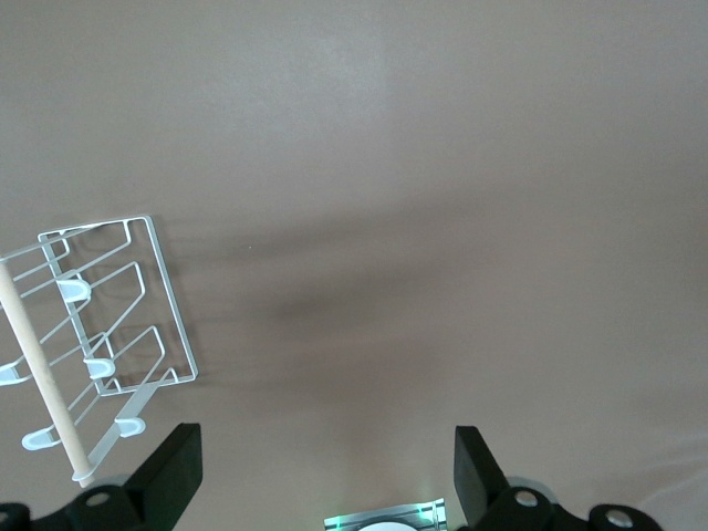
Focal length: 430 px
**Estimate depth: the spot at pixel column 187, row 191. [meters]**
Roughly 0.533 m

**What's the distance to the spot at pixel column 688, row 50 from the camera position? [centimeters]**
Roughly 52.3 cm

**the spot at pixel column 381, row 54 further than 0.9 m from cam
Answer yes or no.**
No

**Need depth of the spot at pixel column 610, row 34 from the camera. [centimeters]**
Roughly 51.2 cm

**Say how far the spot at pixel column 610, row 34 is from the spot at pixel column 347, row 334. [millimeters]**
Roughly 501 mm

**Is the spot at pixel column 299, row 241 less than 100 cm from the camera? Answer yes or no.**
Yes

